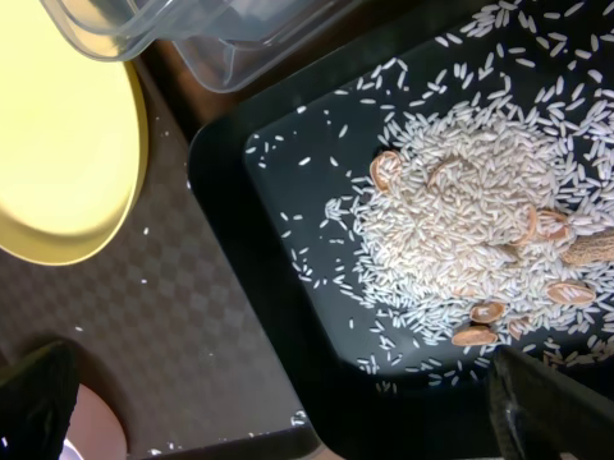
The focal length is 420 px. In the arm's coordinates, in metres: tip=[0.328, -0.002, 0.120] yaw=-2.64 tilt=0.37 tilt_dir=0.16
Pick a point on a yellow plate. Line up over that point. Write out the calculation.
Yellow plate: at (31, 115)
Where the gripper would land: (365, 225)
Error right in the picture ≈ -0.217 m
Error up in the picture ≈ 0.051 m
Picture right, in the arm's axes = (cos(yaw), sin(yaw)) = (cos(-2.64), sin(-2.64)) = (-0.877, -0.481)
Picture up, in the arm's axes = (-sin(yaw), cos(yaw)) = (0.481, -0.877)
Move = error right × picture right + error up × picture up = -0.217 × (-0.877, -0.481) + 0.051 × (0.481, -0.877) = (0.215, 0.060) m
Goal = tip + move = (0.328, -0.002) + (0.215, 0.060) = (0.543, 0.058) m
Length of the move = √(0.215² + 0.060²) = 0.223 m
Lined up before moving (within 0.02 m)? 0.223 ≥ 0.02, so no
